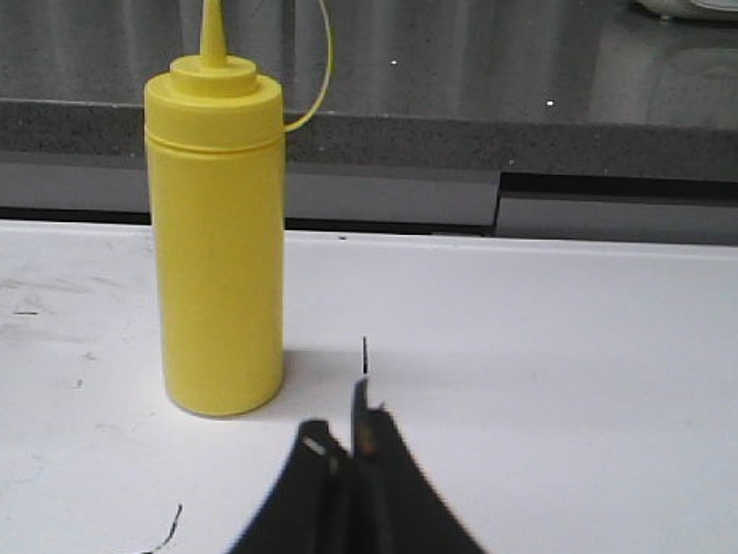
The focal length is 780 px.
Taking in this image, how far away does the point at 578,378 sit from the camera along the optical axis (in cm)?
45.2

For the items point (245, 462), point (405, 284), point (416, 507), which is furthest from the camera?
point (405, 284)

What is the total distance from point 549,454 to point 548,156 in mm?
249

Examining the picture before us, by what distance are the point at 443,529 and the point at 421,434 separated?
0.322m

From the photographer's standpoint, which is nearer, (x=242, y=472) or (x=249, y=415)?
(x=242, y=472)

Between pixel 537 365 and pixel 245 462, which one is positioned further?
pixel 537 365

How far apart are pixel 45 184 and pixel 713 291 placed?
0.487 metres

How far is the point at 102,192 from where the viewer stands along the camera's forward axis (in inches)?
23.06

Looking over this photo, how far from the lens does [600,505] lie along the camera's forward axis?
0.363 m

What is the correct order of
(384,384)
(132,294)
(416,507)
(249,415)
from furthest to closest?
1. (132,294)
2. (384,384)
3. (249,415)
4. (416,507)

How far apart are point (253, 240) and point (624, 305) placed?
0.924 ft

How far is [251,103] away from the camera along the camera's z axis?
0.329 metres

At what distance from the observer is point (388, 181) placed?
0.589 meters

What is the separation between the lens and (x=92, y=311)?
480mm

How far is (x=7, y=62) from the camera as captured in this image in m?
0.623

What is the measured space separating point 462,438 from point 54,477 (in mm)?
196

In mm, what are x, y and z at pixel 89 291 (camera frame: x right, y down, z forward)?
(-182, 9, 502)

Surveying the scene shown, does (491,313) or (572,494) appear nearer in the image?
(572,494)

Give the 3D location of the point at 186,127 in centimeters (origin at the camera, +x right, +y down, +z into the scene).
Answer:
(-7.7, -6.3, 32.4)

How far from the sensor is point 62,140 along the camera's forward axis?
0.549m

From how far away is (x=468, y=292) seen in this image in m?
0.530

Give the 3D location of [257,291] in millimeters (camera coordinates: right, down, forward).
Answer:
(-54, 7, 374)

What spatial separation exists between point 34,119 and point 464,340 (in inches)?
13.19
